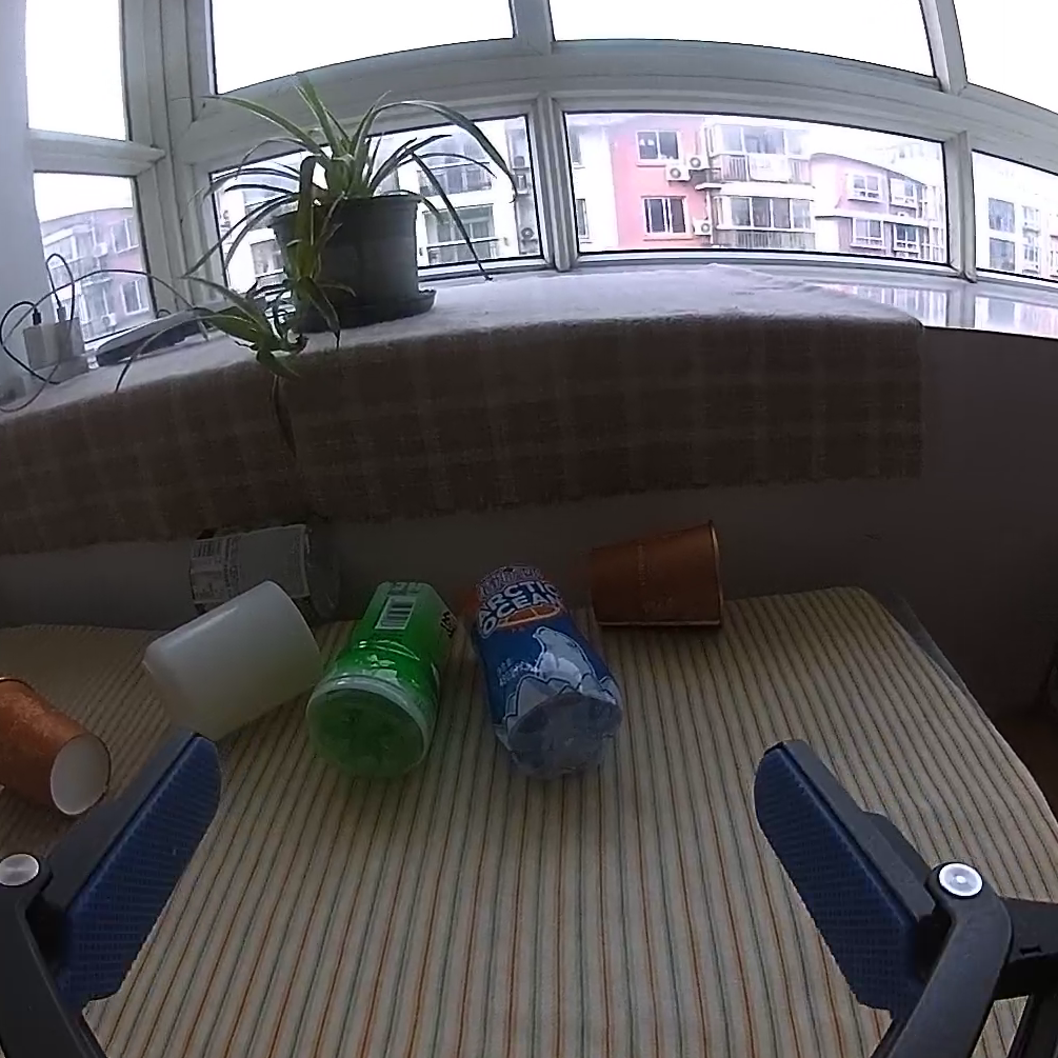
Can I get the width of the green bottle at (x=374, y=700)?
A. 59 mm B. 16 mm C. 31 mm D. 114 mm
A
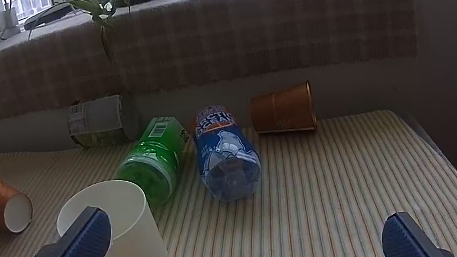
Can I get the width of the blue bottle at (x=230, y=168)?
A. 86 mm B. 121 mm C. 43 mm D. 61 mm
D
